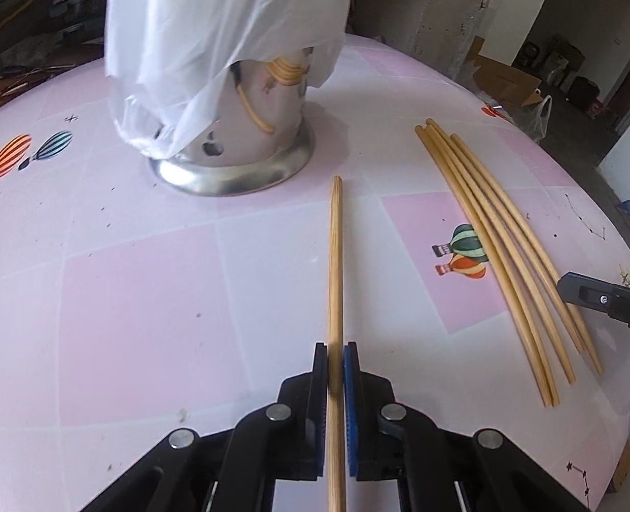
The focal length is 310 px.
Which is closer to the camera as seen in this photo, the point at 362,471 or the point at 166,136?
the point at 362,471

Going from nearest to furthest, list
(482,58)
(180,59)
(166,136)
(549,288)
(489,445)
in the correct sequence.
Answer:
(489,445) < (180,59) < (166,136) < (549,288) < (482,58)

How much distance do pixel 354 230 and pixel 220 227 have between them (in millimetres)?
76

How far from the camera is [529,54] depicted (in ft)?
8.904

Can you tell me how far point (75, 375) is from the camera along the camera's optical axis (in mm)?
108

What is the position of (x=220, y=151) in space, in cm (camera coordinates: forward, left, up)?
(16.5, 5.4, 5.9)

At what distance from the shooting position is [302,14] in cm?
10.4

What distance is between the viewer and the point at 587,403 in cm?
12.8

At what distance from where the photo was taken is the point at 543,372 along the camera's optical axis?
136 millimetres

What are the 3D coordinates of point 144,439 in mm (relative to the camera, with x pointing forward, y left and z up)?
(101, 74, -75)

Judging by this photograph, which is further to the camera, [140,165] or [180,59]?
[140,165]

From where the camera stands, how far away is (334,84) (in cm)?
28.1

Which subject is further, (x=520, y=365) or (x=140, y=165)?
(x=140, y=165)

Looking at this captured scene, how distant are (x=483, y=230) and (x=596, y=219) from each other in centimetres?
21.8

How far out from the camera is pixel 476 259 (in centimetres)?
18.1

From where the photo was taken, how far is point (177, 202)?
6.79 inches

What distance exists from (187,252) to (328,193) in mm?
91

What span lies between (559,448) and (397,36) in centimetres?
60.5

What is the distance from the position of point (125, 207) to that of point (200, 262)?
6.9 centimetres

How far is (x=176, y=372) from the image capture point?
0.121 m

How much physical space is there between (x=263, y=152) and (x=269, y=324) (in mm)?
102

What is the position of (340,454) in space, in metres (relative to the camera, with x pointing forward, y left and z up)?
(0.105, -0.009, -0.078)

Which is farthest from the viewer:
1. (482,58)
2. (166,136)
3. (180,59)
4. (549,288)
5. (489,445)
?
(482,58)
